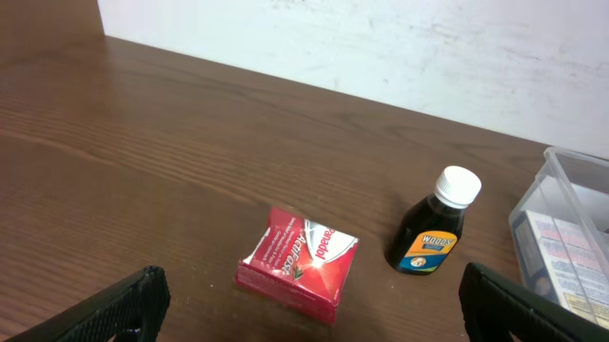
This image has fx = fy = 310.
Compared with the container near (559, 217), the red box near (295, 269) sits to the left in the photo.
To line up with the gripper, the white cap near (458, 184) must be moved to the left in this image.
The photo shows the container near (559, 217), relative to the small dark bottle near (428, 236), on the right.
Toward the red box near (295, 269), the container near (559, 217) must move in the image in this vertical direction: down.
